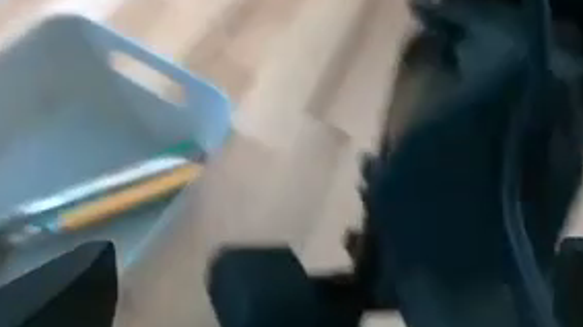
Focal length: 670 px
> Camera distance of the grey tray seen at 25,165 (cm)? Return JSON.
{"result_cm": 43.4}
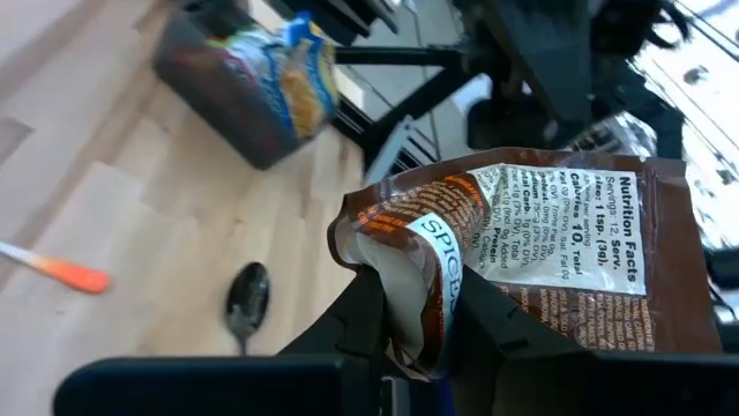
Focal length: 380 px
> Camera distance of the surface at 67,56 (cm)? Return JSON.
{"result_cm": 34.2}
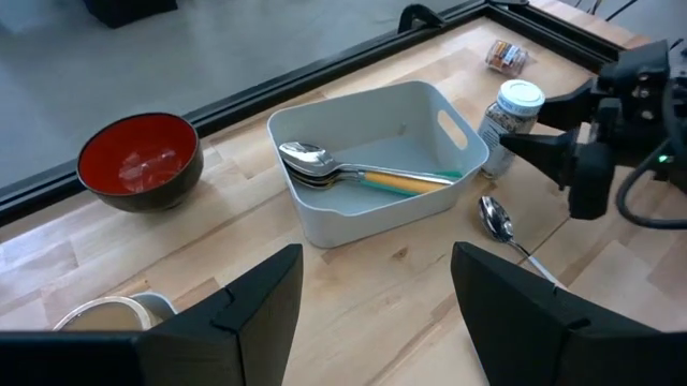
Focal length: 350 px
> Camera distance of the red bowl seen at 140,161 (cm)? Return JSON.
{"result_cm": 37.2}
